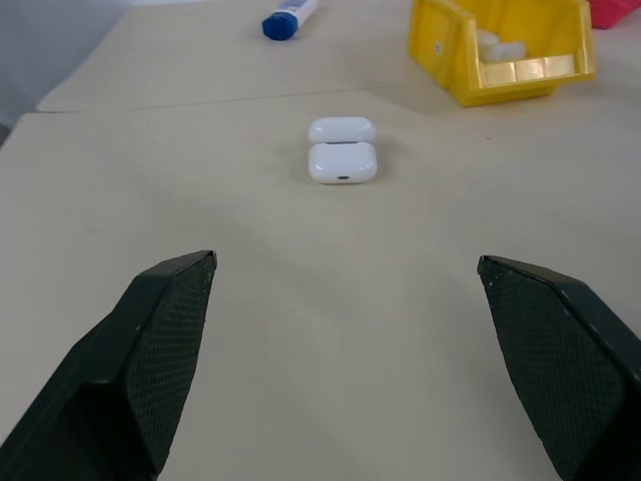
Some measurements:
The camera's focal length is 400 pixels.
**Question:** In this image, which is closer: the case located at column 343, row 161 or pixel column 465, row 78?
**Answer:** case located at column 343, row 161

**Question:** Please tell me the depth of pixel column 520, row 374 as seen from the camera. Report lengths in m. No need to be exact. Number only.
**Answer:** 0.08

**Question:** How much distance lies between the case located at column 343, row 161 and pixel column 145, row 282, point to point (m)? No need to be exact. Number only.
**Answer:** 0.23

